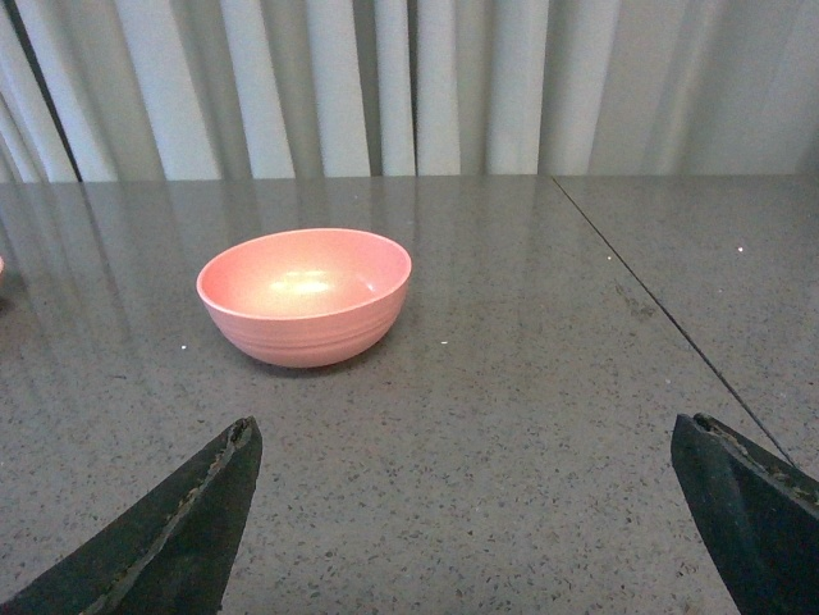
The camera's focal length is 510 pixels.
What advance is still needed to bring the fingertips level with the bowl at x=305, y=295?
(A) 281 mm
(B) 167 mm
(C) 100 mm
Answer: A
How far to the side of the end effector does the bowl lie?
(A) right by 92 mm
(B) left by 92 mm
Answer: B
